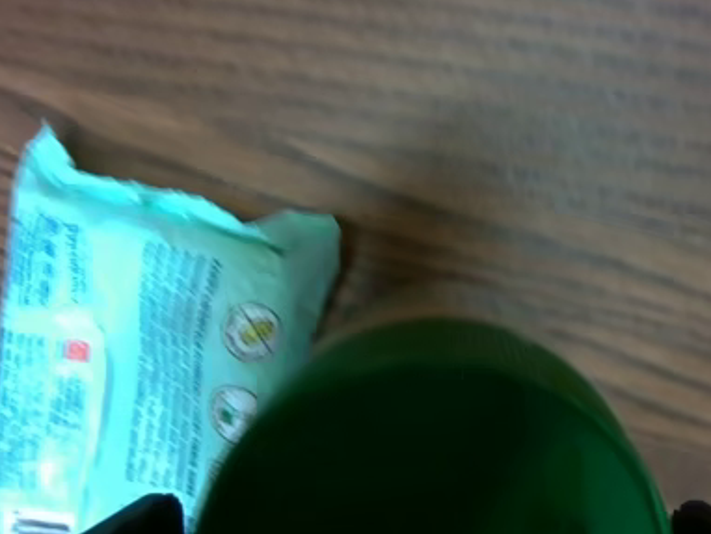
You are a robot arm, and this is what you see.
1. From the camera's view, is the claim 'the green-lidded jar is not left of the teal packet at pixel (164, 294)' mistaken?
no
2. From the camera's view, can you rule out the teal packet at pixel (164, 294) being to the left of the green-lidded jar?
no
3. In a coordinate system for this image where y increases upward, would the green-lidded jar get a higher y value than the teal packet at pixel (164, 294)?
no
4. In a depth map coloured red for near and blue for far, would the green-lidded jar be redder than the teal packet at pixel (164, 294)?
yes
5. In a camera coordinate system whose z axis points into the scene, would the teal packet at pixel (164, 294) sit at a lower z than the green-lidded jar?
no
